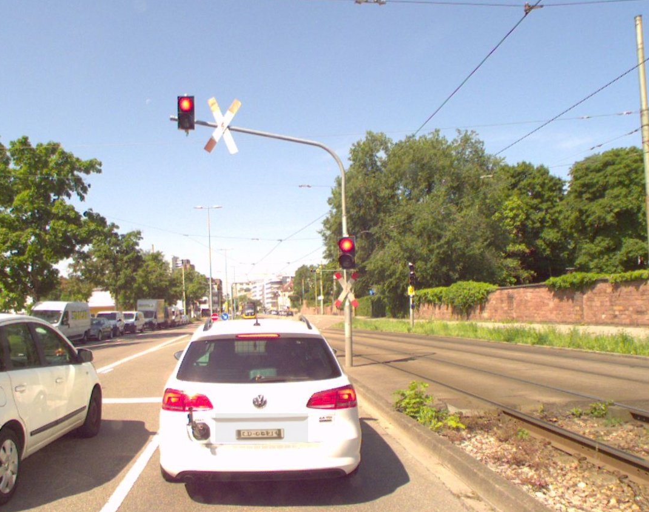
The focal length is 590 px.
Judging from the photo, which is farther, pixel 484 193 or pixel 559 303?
pixel 484 193

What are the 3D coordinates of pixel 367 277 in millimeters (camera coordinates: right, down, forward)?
(3837, 2296, 60668)

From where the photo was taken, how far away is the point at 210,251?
4852cm

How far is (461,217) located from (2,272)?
38.0 meters

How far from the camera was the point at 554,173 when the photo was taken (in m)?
83.2

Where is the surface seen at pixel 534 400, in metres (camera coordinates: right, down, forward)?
(2.80, 2.00, 8.46)

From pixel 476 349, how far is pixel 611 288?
1026 cm

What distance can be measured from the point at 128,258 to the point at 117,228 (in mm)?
3037

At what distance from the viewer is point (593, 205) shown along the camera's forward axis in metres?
83.7

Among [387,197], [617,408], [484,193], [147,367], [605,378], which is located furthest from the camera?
[484,193]

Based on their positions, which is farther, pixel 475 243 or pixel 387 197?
pixel 387 197

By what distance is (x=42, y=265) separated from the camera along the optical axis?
105 ft

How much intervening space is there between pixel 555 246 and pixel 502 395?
3158 inches

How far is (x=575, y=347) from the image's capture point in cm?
1641

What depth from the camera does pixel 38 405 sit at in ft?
16.4

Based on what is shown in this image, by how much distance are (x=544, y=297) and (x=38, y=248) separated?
1019 inches

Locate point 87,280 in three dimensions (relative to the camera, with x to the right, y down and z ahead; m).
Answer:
(-18.94, 1.91, 44.31)

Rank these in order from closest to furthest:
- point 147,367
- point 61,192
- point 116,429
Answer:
point 116,429
point 147,367
point 61,192

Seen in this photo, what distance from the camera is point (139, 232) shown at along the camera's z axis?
54405mm

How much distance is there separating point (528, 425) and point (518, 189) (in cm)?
7994

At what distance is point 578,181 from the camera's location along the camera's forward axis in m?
85.6

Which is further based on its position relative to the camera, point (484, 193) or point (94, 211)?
point (484, 193)

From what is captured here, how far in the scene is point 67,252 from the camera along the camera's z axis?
37.6 meters
